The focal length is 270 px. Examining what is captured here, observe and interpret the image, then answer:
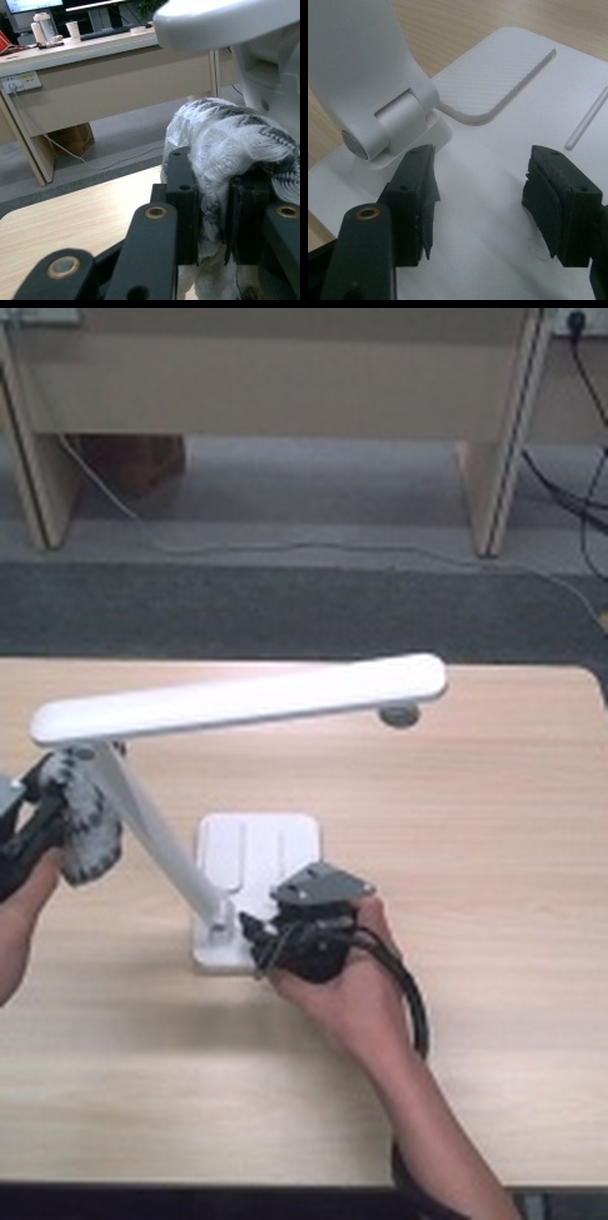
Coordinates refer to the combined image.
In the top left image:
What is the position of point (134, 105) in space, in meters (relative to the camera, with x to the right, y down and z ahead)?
(-0.091, -0.274, 1.705)

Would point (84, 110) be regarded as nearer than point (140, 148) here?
Yes

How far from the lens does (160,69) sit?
1.619 metres

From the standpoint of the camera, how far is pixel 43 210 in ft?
1.646

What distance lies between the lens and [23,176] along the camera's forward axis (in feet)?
6.442

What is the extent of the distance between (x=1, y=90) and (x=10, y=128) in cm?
21.6

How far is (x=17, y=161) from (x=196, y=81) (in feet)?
4.831

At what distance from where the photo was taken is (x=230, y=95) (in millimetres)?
2307

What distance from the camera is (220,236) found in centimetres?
8.4

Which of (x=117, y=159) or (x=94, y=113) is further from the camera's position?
(x=117, y=159)

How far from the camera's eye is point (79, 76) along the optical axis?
1541mm

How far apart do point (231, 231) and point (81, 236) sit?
0.385 metres

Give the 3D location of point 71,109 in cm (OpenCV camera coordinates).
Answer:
(-44.3, -23.4, 162.9)

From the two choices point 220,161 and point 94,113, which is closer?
point 220,161

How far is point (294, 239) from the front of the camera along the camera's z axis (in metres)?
0.056

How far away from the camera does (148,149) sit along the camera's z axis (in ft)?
6.381

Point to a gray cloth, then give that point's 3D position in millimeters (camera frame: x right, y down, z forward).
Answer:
[231,144], at (25, -2, 79)

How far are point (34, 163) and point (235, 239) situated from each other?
5.897ft
